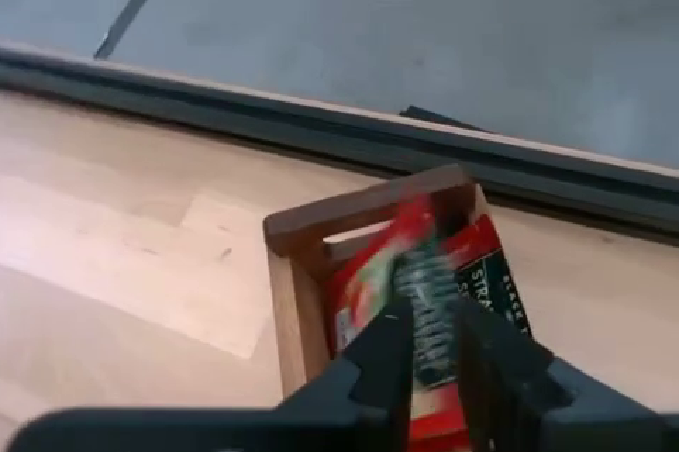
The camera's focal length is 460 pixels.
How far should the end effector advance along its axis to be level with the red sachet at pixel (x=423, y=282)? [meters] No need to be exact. 0.04 m more.
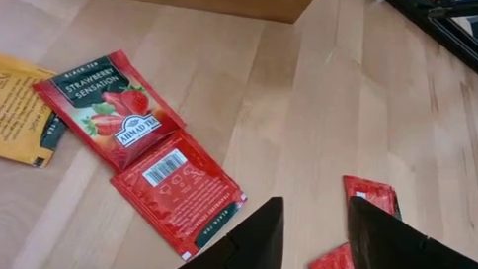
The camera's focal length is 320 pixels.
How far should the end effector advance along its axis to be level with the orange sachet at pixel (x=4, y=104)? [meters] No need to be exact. 0.09 m more.
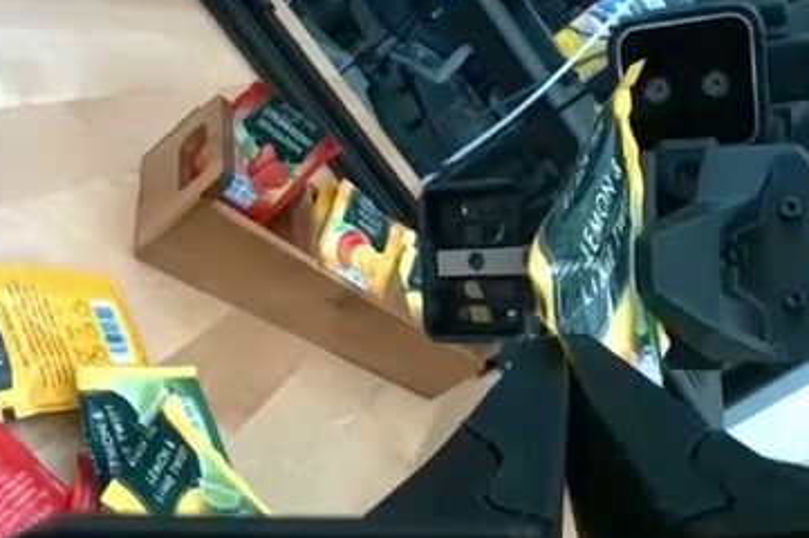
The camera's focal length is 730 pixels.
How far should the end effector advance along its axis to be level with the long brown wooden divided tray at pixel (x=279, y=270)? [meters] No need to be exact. 0.26 m more.
